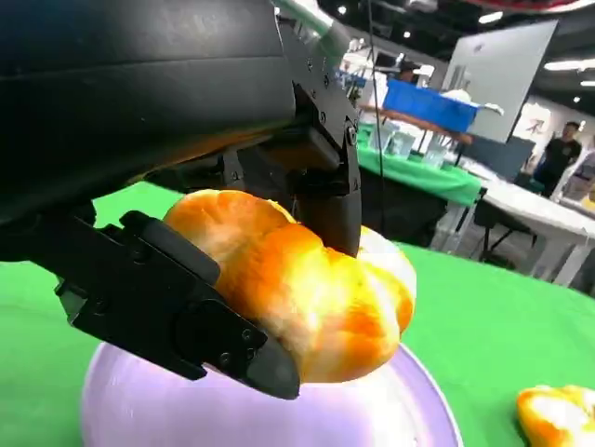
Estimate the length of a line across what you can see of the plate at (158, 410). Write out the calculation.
Real size ≈ 19.2 cm
Edges: (82, 395), (441, 395)
Apparent size = 441 - 82 = 359 px
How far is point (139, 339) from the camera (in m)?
0.082
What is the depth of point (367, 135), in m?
1.084
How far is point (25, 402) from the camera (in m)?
0.172
